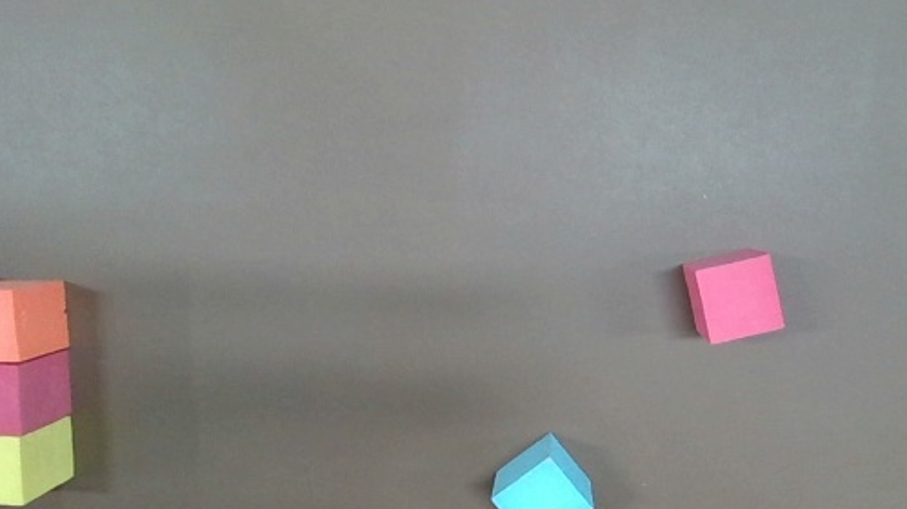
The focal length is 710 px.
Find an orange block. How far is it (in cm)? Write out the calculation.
Pixel: (9, 320)
Edges: (11, 280), (11, 360)
Size in pixels = 360 − 280 = 80 px
True size ≈ 6.4 cm
Depth = focal length × true size ÷ size in pixels = 710 × 6.4 ÷ 80 = 56.8 cm
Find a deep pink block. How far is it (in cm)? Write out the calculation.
Pixel: (0, 397)
Edges: (8, 363), (16, 436)
Size in pixels = √((16 − 8)² + (436 − 363)²) = 73 px
True size ≈ 6.0 cm
Depth = focal length × true size ÷ size in pixels = 710 × 6.0 ÷ 73 = 58.4 cm
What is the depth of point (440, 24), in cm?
57.5
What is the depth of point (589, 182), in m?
0.59
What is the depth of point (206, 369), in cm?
62.3
